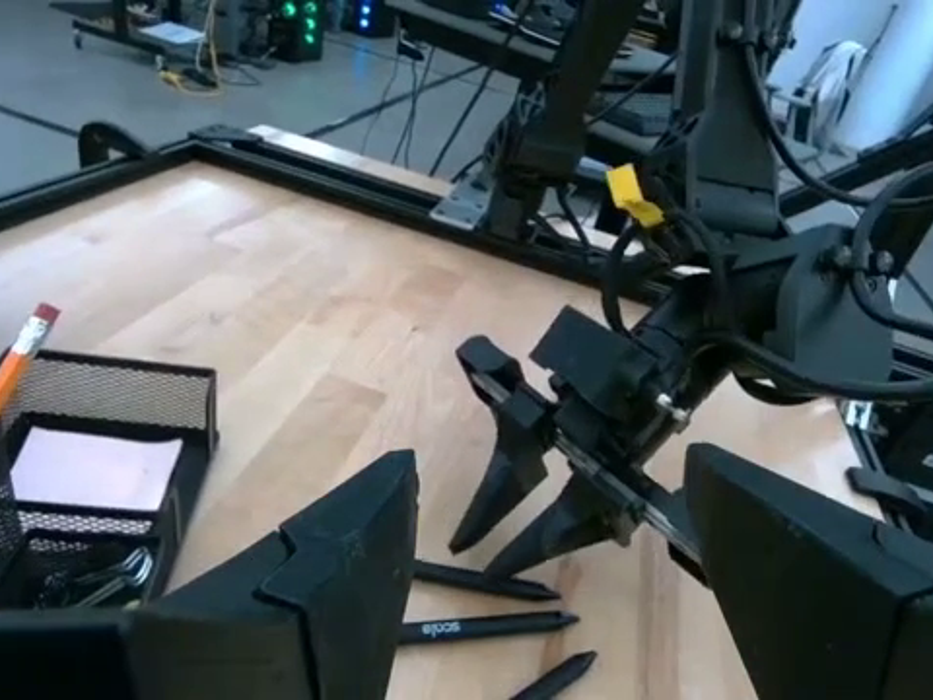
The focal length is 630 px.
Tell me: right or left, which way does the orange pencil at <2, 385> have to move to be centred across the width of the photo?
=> Right.
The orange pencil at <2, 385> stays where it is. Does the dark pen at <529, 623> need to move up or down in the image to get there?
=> Up.
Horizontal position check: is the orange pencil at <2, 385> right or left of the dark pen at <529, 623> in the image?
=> Left.
